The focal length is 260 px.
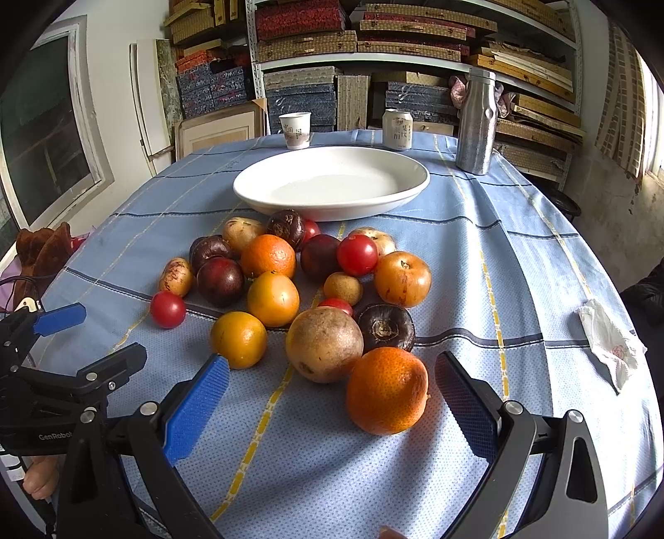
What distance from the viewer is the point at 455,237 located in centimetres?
24.8

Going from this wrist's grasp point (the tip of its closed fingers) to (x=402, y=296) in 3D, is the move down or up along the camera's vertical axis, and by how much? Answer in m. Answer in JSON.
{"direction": "up", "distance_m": 0.027}

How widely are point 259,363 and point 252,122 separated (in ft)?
4.65

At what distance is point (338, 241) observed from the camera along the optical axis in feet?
0.67

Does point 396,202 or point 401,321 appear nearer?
point 401,321

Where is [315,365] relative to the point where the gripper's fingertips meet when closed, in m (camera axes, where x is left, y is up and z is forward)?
(0.011, -0.007, 0.001)

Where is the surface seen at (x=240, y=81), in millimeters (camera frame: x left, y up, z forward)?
(550, 1192, 1092)

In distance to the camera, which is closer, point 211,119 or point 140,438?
point 140,438

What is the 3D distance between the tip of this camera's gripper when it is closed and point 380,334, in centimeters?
3.9

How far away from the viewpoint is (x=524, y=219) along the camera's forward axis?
0.922 ft

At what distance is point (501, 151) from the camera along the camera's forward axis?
3.320ft

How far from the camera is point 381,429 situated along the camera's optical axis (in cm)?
10.5

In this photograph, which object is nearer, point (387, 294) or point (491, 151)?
point (387, 294)

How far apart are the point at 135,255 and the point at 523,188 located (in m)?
0.63

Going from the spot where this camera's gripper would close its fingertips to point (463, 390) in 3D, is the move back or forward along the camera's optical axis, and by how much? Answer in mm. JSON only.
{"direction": "back", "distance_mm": 49}

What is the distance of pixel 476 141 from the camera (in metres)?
0.36

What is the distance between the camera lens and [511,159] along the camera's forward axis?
3.349 feet

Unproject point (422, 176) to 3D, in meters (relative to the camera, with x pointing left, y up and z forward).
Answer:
(-0.114, 0.137, 0.295)

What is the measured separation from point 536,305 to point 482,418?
0.16 meters

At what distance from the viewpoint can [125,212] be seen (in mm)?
376

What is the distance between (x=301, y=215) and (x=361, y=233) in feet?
0.20

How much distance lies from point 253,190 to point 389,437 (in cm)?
32.3

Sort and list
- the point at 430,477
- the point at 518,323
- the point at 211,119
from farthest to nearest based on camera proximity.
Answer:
the point at 211,119 > the point at 518,323 > the point at 430,477

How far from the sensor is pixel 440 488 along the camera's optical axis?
92mm

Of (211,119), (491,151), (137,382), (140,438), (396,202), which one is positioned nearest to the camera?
(140,438)

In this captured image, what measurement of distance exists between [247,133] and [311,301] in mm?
1379

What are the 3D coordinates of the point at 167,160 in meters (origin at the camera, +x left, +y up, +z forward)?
(1.085, 0.801, 1.268)
